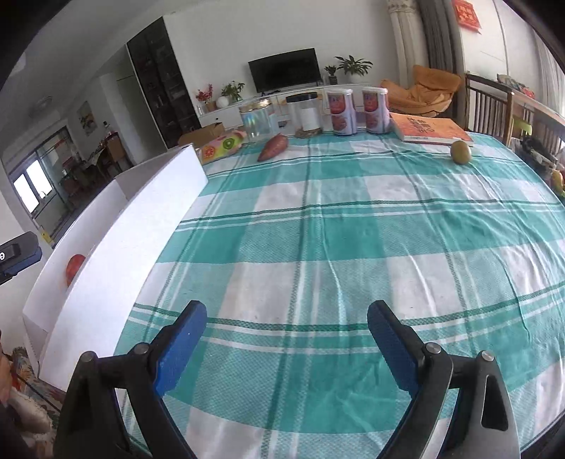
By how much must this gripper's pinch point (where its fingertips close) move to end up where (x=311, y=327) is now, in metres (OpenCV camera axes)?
(0.022, 0.040, 0.058)

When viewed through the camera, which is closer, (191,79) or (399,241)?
(399,241)

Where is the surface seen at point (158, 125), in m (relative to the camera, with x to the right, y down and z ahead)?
(-2.054, -1.892, 2.696)

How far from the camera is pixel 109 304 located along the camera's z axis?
0.693ft

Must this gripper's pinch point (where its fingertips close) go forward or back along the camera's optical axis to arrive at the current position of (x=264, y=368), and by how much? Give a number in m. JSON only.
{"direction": "forward", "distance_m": 0.039}

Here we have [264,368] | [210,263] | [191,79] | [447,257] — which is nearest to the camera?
[264,368]

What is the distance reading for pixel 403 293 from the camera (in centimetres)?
18.6

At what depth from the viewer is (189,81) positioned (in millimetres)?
2211

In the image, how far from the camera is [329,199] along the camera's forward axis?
1.025ft

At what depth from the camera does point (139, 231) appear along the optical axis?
0.274 metres

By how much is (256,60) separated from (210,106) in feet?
3.151

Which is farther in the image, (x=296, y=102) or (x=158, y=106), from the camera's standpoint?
(x=158, y=106)

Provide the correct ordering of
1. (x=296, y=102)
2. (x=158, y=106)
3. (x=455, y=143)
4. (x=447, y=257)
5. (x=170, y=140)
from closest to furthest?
1. (x=447, y=257)
2. (x=455, y=143)
3. (x=296, y=102)
4. (x=158, y=106)
5. (x=170, y=140)

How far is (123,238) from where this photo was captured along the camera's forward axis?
24.4 centimetres

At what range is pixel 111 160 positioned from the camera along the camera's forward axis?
113.76 inches

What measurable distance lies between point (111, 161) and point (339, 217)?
4535mm

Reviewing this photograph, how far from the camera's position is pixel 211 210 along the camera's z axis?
36.8 centimetres

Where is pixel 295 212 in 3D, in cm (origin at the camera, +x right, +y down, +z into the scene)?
(1.4, -4.3, 30.7)

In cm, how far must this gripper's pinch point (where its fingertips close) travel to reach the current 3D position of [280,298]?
9.0

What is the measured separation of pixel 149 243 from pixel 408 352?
1.153 ft

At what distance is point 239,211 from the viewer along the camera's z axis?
346 millimetres

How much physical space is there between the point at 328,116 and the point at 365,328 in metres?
0.529

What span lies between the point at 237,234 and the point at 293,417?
0.786 feet

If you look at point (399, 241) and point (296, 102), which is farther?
point (296, 102)

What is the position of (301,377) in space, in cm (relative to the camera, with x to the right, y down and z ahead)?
(1.3, 11.1, 15.6)

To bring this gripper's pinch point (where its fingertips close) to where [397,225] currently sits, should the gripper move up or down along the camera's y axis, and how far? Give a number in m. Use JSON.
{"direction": "up", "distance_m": 0.059}

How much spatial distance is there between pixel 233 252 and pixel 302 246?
0.297ft
